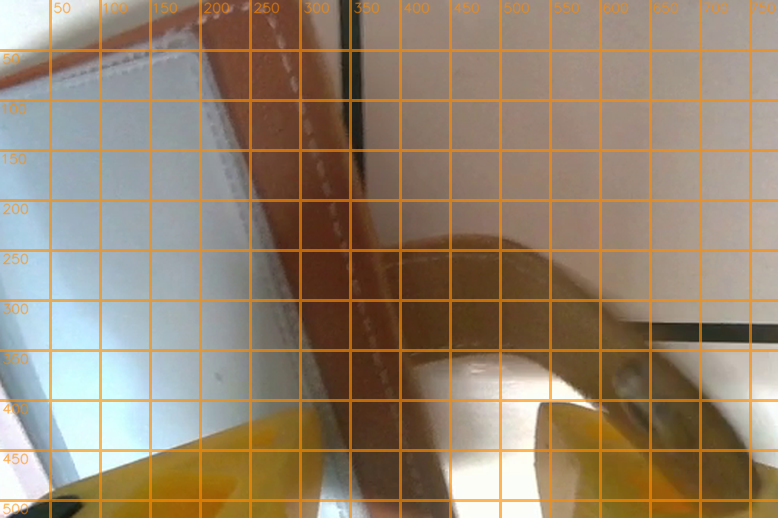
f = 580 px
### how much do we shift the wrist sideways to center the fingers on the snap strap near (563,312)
Looks like 0.024 m right.

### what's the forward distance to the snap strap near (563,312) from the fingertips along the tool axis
Around 0.017 m to go.

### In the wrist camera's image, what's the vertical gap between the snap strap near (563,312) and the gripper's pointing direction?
Go 0.012 m up.

